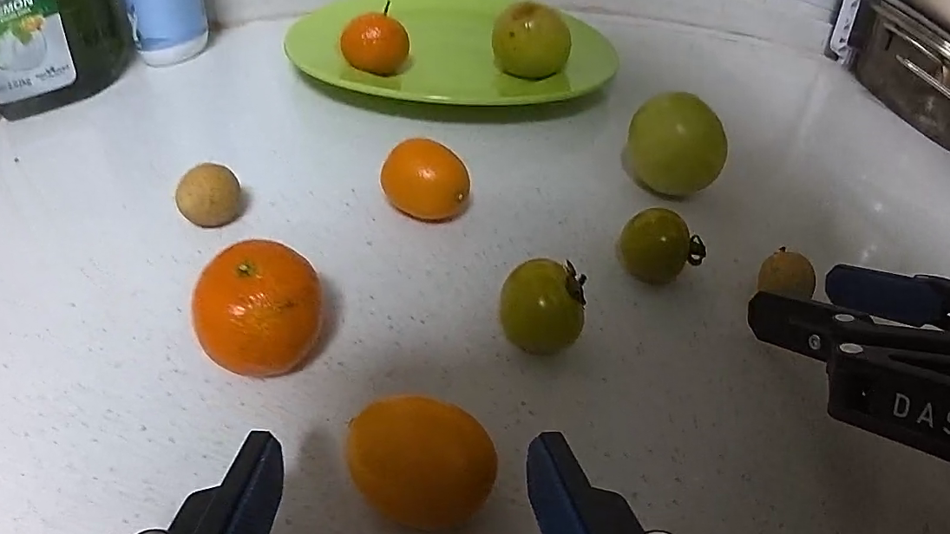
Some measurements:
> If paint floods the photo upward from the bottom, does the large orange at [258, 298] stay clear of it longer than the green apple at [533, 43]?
no
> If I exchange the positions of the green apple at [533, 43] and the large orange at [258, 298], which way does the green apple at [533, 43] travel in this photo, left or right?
left
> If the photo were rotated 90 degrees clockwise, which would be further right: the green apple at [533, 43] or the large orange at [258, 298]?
the green apple
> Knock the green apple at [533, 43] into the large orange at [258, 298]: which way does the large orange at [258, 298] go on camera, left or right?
left
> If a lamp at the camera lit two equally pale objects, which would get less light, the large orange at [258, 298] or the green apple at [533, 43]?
the green apple
